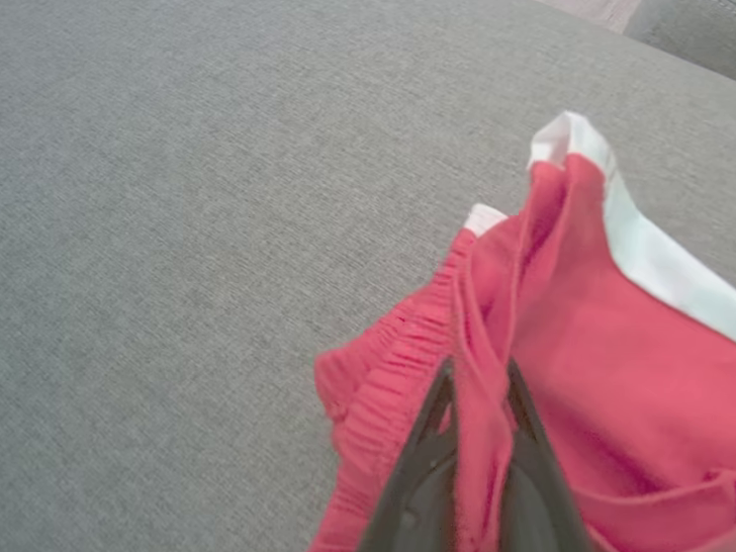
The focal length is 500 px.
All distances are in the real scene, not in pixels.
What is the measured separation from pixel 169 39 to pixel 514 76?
0.184 metres

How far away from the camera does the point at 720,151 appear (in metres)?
0.206

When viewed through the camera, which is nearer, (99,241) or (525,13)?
(99,241)

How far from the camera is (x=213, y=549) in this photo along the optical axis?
0.520ft

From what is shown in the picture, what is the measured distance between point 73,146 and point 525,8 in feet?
0.802

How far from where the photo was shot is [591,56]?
256 millimetres

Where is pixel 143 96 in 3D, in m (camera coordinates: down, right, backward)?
(-0.086, -0.107, -0.276)

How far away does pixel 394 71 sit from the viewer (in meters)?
0.260

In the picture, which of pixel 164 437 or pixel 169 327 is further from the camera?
pixel 169 327

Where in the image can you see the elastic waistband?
(373,399)

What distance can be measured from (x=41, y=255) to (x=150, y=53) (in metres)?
0.126

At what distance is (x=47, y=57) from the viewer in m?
0.312

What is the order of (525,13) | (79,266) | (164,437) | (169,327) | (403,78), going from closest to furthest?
1. (164,437)
2. (169,327)
3. (79,266)
4. (403,78)
5. (525,13)

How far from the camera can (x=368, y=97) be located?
25.0 centimetres

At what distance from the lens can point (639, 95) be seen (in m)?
0.233

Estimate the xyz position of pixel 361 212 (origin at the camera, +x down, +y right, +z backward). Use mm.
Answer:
(-25, -2, -212)

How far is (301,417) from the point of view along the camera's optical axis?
172 mm

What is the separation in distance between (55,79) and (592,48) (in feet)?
0.923
